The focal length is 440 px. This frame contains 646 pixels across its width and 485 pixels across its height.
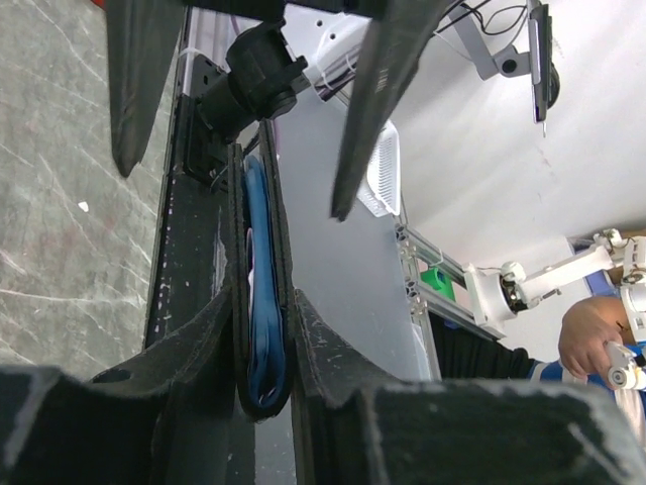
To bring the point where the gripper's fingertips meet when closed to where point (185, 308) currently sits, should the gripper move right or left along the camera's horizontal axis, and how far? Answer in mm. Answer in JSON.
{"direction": "left", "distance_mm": 114}

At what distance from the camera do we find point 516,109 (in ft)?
4.304

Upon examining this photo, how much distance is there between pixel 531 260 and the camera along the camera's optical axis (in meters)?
2.407

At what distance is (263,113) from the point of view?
0.481m

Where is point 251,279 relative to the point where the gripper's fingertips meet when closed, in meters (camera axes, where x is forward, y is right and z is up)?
(-0.032, 0.001, 0.008)

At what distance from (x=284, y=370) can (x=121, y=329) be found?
11.71 inches

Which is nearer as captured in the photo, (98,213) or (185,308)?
(98,213)

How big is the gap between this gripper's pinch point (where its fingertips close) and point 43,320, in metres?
0.248

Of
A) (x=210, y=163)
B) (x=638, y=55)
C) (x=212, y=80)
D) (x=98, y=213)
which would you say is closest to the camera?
(x=98, y=213)

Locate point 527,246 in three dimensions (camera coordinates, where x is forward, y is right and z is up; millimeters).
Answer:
(2291, 1022, -18)

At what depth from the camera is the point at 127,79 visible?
0.376 ft

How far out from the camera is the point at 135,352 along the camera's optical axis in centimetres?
35.5

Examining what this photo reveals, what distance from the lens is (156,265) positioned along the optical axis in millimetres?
407

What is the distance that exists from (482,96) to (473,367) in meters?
0.726

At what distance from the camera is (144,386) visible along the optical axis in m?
0.064

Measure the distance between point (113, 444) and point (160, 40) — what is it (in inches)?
4.84

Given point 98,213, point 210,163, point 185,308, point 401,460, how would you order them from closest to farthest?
1. point 401,460
2. point 98,213
3. point 185,308
4. point 210,163

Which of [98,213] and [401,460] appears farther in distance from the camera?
[98,213]

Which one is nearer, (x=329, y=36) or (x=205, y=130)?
(x=329, y=36)

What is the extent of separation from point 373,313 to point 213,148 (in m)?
0.360

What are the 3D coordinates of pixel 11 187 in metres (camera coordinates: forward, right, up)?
(0.320, -0.246, 0.044)

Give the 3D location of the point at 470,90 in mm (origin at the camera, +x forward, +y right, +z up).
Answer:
(1214, 395, 410)

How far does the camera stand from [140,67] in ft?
0.386

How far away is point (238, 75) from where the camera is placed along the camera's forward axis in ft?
1.527

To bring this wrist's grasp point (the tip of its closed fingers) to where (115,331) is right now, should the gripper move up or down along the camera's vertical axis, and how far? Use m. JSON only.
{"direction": "down", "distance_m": 0.056}

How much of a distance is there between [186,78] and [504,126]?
3.682 feet

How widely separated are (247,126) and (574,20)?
0.921m
